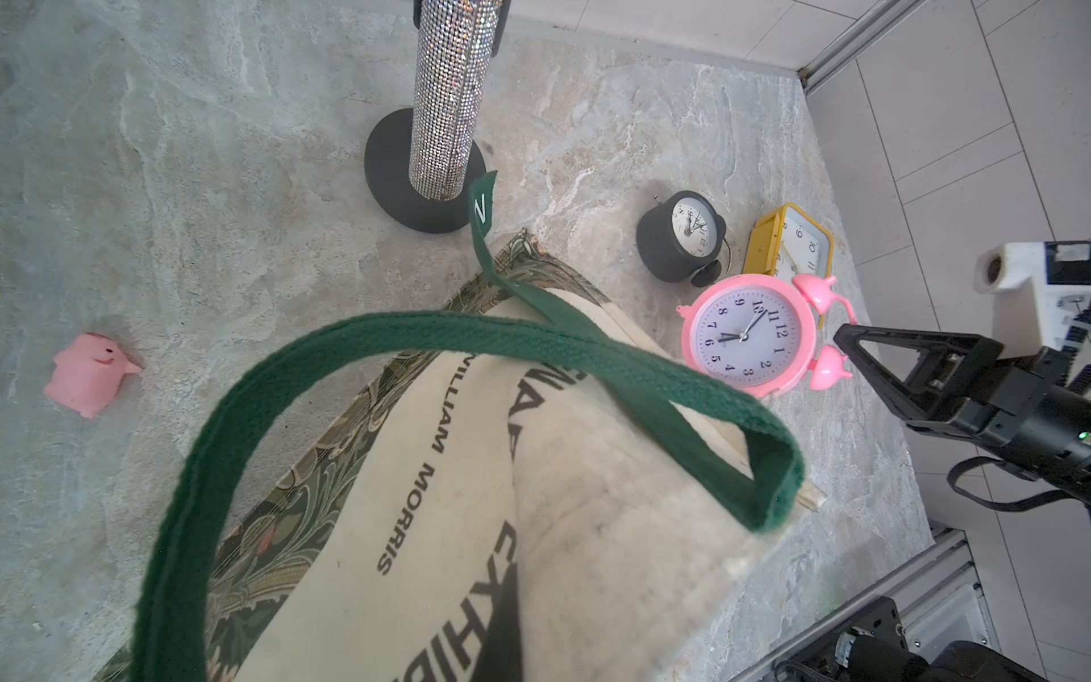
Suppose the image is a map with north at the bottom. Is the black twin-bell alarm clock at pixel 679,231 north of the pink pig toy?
No.
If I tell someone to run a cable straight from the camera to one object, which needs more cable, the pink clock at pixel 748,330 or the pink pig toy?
The pink clock.
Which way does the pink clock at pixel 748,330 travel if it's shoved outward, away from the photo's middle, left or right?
Right.
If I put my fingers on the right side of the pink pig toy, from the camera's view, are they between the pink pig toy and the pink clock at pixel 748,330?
Yes.
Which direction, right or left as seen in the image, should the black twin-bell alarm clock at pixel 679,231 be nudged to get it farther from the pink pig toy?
Right.
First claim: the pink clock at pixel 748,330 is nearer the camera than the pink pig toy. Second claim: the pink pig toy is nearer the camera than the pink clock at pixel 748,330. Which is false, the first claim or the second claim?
The first claim.
